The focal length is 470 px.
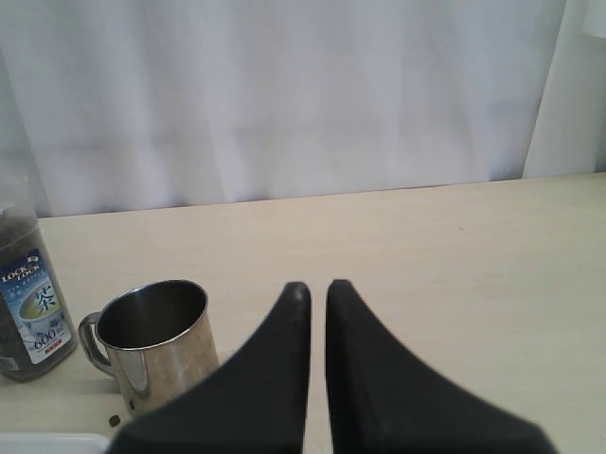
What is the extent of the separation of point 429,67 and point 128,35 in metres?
0.40

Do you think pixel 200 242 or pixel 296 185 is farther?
pixel 296 185

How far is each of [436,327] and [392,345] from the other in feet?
1.22

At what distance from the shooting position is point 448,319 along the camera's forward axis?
437 mm

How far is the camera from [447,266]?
515 millimetres

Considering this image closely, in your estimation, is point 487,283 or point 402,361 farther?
point 487,283

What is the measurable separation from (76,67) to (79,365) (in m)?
0.41

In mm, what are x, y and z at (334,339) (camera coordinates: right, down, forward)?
(6, 26, 93)

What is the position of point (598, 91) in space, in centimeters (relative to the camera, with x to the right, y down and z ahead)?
(41.3, -16.3, 65.5)

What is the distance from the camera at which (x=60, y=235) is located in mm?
675

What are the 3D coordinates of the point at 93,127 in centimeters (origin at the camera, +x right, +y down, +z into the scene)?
(-30.0, -11.7, 67.6)

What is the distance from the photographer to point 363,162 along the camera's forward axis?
0.69 meters

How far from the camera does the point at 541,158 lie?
2.302 ft

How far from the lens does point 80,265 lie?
0.59 m

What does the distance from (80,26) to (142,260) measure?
0.32 meters

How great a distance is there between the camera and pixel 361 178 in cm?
70.0

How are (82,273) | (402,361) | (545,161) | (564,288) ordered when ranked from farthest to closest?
(545,161) → (82,273) → (564,288) → (402,361)

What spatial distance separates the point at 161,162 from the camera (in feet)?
2.29

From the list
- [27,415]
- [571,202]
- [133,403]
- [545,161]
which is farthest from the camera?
[545,161]

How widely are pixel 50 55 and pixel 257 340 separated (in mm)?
675

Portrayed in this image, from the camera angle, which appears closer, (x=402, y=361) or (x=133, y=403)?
(x=402, y=361)

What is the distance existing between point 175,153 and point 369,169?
288 mm

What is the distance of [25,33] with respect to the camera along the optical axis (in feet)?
2.02
